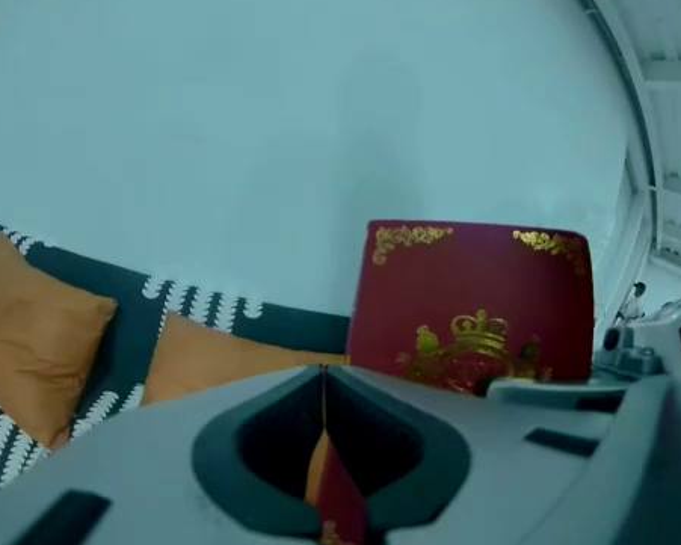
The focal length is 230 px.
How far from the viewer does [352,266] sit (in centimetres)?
62.5

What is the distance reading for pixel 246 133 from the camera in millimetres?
430

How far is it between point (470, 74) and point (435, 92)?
0.527 feet

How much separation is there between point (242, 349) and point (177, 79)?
0.633 metres

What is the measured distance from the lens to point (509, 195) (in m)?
0.680

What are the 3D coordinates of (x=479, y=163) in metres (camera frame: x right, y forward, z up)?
(0.434, 0.603, 0.329)

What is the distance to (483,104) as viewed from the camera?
53.4 centimetres

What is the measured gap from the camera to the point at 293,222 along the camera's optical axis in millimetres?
539

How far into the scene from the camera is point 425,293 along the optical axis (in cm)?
15.0

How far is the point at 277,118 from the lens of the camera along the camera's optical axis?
434 millimetres

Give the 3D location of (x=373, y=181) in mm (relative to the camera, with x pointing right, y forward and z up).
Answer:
(86, 549, 229)

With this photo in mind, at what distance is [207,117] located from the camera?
39.1 cm

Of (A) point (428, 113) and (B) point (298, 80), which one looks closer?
(B) point (298, 80)

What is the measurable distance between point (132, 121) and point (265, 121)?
0.322 metres

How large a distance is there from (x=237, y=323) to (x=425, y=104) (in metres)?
0.751

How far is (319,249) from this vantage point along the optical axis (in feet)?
1.914

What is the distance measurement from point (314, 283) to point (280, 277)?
0.312 feet

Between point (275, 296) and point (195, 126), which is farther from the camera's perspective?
point (275, 296)

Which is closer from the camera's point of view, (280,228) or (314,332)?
(280,228)

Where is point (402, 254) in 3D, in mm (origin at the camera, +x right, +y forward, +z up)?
(44, 160, 13)

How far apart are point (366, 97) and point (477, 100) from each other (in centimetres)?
37.2
